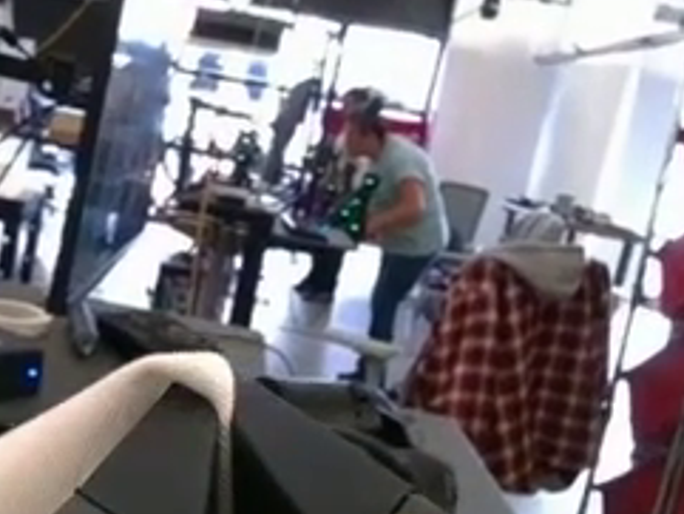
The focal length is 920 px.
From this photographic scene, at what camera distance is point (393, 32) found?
522.5 centimetres

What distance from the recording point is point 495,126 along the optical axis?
5178 millimetres

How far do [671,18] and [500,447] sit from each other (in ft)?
10.04

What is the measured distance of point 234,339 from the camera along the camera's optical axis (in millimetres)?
1319

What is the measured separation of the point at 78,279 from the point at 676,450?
1.79m

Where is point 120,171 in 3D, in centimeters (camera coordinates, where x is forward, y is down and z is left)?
(122.6, -11.7, 30.3)

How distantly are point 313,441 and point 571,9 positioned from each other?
210.85 inches

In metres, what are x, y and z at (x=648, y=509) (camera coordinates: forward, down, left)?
(2.531, 0.639, -0.747)

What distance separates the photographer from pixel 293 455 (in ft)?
0.28

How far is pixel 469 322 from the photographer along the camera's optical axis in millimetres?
2796

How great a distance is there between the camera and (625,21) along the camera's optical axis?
16.683 feet

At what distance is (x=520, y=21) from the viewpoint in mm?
5175

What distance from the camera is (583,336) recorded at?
2.89 metres

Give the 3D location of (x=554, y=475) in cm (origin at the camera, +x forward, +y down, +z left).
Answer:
(279.8, 62.2, -57.9)

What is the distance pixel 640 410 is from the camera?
8.672ft
